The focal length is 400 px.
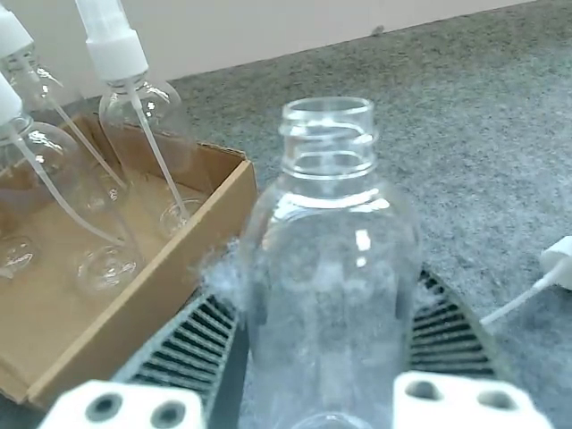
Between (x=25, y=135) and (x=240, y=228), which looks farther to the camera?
(x=240, y=228)

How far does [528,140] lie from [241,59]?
26.9 centimetres

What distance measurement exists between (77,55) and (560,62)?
1.412 ft

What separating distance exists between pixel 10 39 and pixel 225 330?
192 mm

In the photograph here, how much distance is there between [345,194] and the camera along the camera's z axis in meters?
0.103

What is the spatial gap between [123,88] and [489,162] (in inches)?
8.94

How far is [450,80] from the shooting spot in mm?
345

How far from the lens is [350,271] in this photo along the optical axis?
0.323 ft

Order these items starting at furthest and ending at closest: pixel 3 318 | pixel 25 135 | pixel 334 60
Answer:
pixel 334 60 → pixel 3 318 → pixel 25 135

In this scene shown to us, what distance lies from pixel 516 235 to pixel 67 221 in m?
0.278

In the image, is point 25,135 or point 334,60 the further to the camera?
point 334,60

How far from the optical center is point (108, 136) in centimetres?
20.0

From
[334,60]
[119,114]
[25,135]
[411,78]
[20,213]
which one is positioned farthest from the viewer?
[334,60]

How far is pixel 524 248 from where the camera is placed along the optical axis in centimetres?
21.9

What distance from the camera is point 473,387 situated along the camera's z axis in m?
0.078

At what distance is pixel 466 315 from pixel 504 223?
0.515 feet

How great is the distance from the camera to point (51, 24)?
1.145 feet

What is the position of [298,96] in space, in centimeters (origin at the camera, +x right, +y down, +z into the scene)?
(1.1, -10.4, 35.5)

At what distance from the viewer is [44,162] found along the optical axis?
17.8 cm

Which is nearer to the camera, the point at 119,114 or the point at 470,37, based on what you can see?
the point at 119,114

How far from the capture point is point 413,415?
2.84 inches

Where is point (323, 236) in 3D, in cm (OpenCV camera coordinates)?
(0.9, 0.5, 10.0)

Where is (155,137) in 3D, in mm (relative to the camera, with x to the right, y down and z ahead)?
(-66, -39, 204)
